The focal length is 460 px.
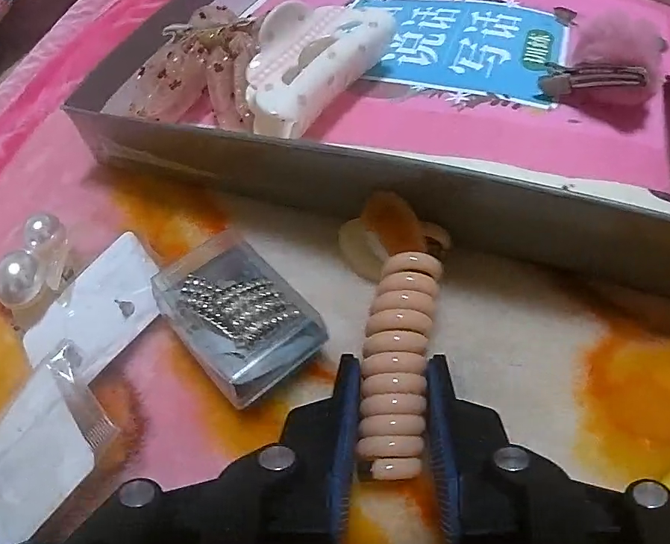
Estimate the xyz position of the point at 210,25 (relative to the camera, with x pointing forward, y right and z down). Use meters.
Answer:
(0.200, -0.066, -0.121)

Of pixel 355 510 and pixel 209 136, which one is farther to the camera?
pixel 209 136

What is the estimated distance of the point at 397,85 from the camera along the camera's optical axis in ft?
0.600

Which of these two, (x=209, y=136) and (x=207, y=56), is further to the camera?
(x=207, y=56)

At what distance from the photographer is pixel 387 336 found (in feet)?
0.380

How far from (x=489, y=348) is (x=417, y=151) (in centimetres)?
7.8

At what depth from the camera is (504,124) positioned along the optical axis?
15.9cm

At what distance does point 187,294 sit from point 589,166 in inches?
5.53

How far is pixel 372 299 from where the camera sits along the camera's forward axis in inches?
4.89

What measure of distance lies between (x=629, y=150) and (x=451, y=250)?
84 mm

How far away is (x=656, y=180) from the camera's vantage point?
5.25 inches

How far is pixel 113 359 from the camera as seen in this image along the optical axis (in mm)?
140

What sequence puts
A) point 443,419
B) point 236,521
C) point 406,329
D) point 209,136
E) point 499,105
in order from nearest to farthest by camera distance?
point 236,521 → point 443,419 → point 406,329 → point 209,136 → point 499,105

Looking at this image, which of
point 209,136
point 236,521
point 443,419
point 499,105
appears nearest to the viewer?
point 236,521

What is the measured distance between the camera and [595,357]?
11.1 centimetres

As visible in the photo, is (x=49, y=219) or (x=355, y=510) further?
(x=49, y=219)

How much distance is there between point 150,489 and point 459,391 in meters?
0.081

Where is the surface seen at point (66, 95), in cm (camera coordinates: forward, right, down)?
(27.5, -20.1, -12.5)

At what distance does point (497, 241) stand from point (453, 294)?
0.020 m

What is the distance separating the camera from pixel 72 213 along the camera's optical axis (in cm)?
19.4

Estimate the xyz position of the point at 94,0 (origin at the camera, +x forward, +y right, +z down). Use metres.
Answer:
(0.358, -0.254, -0.268)

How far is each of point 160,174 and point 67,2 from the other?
485mm

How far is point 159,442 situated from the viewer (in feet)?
0.401
